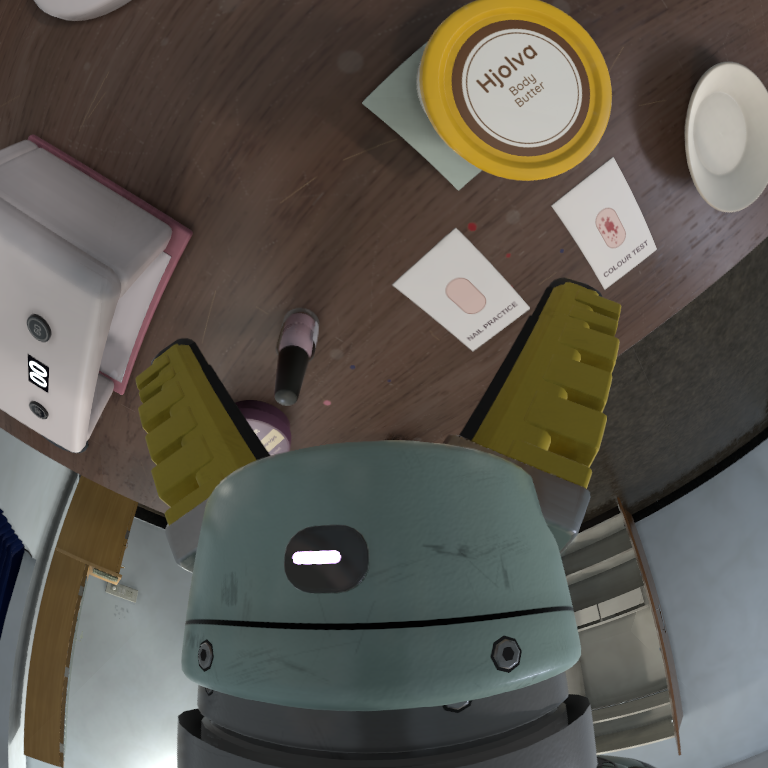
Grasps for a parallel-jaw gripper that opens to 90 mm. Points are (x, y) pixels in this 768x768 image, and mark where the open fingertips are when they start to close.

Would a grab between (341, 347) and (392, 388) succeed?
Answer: No

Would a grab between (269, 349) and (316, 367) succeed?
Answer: Yes

